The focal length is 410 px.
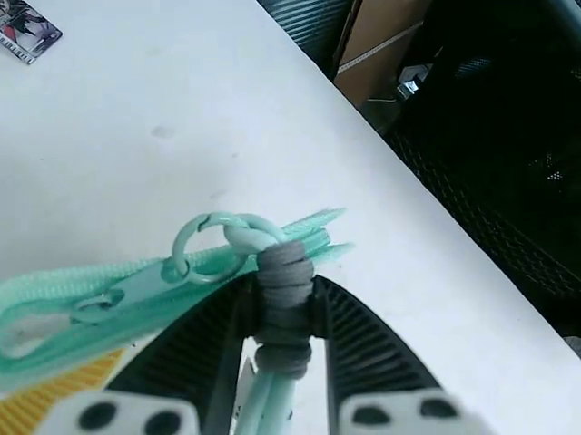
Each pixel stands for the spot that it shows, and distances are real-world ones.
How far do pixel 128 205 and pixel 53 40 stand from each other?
0.188 metres

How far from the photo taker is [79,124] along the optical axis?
14.14 inches

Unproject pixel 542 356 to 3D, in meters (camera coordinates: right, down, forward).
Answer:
(0.237, 0.136, 0.400)

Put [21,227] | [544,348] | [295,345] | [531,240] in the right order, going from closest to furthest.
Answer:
1. [295,345]
2. [21,227]
3. [544,348]
4. [531,240]

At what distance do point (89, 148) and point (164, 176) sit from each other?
6.6cm

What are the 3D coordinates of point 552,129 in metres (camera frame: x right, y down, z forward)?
(0.270, -0.094, 0.437)

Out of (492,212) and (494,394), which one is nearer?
(494,394)

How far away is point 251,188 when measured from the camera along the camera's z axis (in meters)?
0.385

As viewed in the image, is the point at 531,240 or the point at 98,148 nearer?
the point at 98,148

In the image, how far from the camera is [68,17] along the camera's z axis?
40.5 cm

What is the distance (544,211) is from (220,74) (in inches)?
16.33

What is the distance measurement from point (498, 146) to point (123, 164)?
42.9cm

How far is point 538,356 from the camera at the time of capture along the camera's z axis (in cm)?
39.9

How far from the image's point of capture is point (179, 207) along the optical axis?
0.355m

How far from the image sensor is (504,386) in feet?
1.226

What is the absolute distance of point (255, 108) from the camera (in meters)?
0.429

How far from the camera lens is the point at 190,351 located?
94 millimetres
